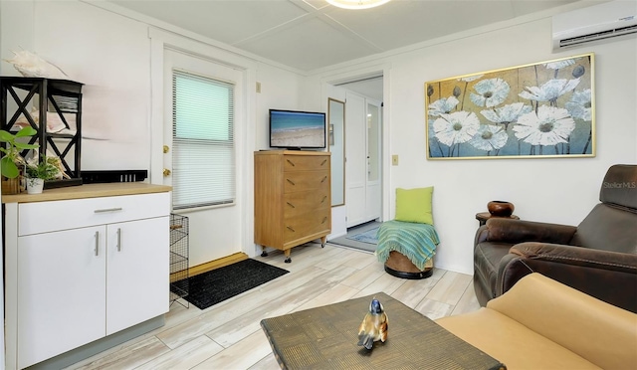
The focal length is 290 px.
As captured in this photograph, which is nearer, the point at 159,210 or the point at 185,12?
the point at 159,210

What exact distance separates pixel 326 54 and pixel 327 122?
902 millimetres

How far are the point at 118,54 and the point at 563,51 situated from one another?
3.65 meters

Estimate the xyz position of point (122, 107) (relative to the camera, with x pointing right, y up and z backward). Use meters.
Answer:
(-1.63, 0.64, -2.39)

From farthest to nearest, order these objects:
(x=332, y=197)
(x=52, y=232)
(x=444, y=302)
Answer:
1. (x=332, y=197)
2. (x=444, y=302)
3. (x=52, y=232)

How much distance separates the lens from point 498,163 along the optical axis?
2654 millimetres

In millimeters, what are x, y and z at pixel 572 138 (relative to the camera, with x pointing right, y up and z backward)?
(2048, 373, -2307)

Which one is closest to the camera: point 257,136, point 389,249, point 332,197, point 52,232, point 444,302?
point 52,232

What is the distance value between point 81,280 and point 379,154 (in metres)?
4.66

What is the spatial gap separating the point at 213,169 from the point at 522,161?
3.04 m

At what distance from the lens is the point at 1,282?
50.7 inches

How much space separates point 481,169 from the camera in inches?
108

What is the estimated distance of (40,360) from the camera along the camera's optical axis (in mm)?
1466

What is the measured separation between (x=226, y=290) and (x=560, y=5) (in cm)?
362

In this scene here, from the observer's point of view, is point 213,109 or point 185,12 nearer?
point 185,12

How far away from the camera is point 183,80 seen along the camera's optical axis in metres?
2.87

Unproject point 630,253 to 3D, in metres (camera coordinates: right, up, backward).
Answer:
(1.57, -0.34, -1.44)

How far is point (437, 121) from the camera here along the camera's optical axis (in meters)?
2.93

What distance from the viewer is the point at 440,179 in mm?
2979

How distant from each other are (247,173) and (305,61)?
5.25 ft

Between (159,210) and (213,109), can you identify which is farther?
(213,109)

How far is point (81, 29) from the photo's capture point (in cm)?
217

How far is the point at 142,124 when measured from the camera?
2.52 meters
